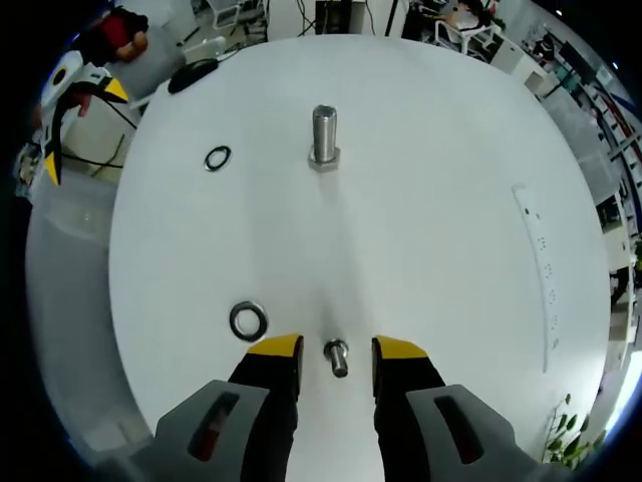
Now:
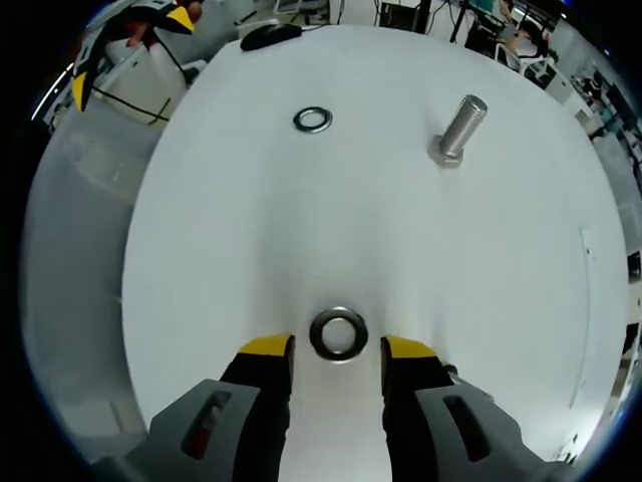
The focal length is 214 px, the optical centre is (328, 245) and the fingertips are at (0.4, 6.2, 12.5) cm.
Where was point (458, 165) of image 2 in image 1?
[336, 166]
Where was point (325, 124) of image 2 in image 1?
[226, 160]
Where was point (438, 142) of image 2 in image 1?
[313, 150]
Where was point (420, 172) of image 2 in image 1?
[305, 183]
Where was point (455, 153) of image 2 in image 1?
[329, 157]
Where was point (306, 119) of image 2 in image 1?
[213, 160]
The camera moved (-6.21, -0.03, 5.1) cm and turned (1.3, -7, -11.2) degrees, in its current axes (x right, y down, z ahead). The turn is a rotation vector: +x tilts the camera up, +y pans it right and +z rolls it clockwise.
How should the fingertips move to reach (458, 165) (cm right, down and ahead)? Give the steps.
Match in image 1: (336, 166)
Lens distortion: too large to triangulate
Depth ≈ 14.4 cm
Right of the camera ≈ 10.8 cm
Down from the camera ≈ -6.7 cm
Offset = (right, down, depth) − fingertips = (10.8, -6.7, 14.4) − (0.4, 6.2, 12.5) = (10.4, -12.9, 1.9) cm
Between the fingers? no
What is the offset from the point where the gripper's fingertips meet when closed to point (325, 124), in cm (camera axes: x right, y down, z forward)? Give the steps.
Match in image 1: (226, 160)
Lens distortion: too large to triangulate
Depth ≈ 16.1 cm
Right of the camera ≈ -0.2 cm
Down from the camera ≈ -10.3 cm
Offset = (right, down, depth) − fingertips = (-0.2, -10.3, 16.1) − (0.4, 6.2, 12.5) = (-0.6, -16.5, 3.6) cm
Between the fingers? no
